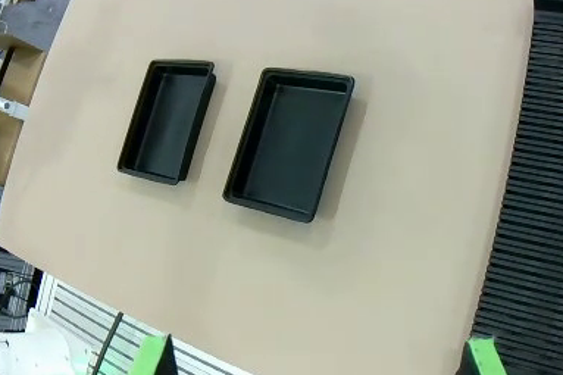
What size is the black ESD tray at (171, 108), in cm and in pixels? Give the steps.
Actual span ≈ 19.2 cm
Opposite edges: (149, 179), (185, 60)
Span in the image = √((185 − 149)² + (179 − 60)²) = 124 px
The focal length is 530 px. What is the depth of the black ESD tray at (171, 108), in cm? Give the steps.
Distance = focal length × actual span / span in the image = 530 × 19.2 / 124 = 82.1 cm
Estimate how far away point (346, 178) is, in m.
0.648
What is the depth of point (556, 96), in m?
0.528
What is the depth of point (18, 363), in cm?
87.8
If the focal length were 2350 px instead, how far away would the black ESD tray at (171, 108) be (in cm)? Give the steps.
Distance = focal length × actual span / span in the image = 2350 × 19.2 / 124 = 363.9 cm
